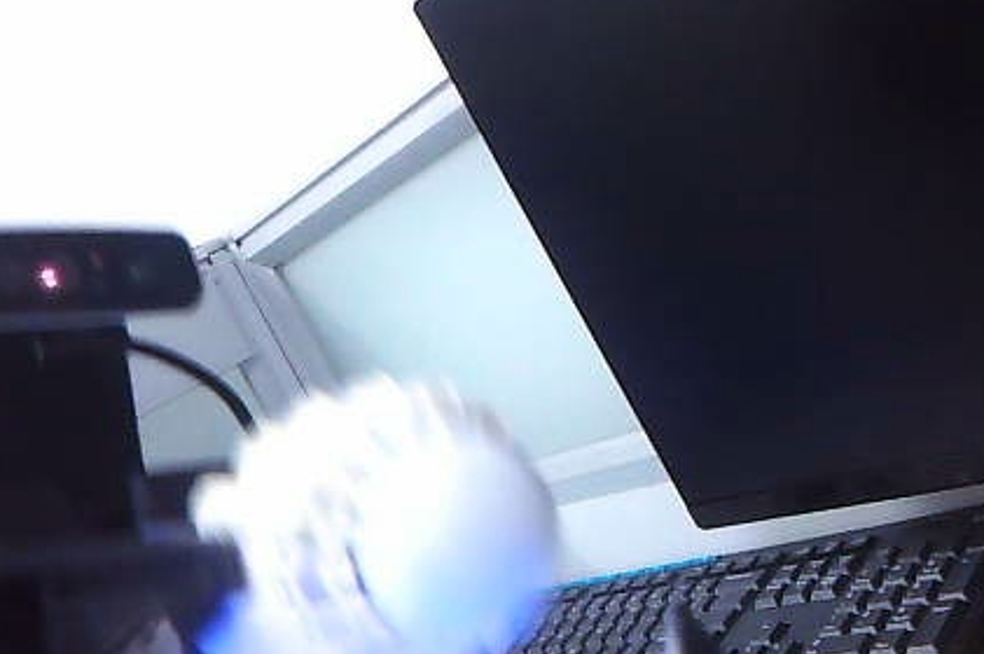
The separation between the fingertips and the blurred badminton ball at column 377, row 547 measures 77mm.
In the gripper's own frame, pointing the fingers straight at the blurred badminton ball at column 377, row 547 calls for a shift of 16mm left and 53mm down.
